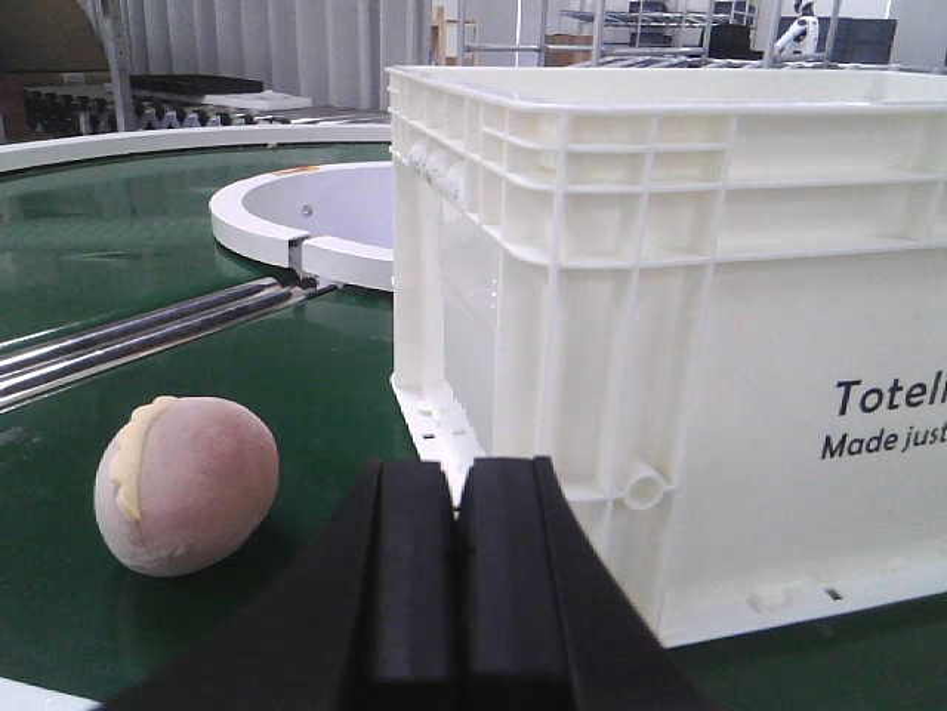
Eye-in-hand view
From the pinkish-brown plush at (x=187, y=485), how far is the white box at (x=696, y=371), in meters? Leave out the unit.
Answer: 0.215
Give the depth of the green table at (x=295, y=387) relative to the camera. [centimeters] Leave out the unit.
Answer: 53.2
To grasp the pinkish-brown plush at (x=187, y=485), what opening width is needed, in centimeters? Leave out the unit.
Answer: 7.9
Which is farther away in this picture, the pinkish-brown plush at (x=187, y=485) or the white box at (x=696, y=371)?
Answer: pinkish-brown plush
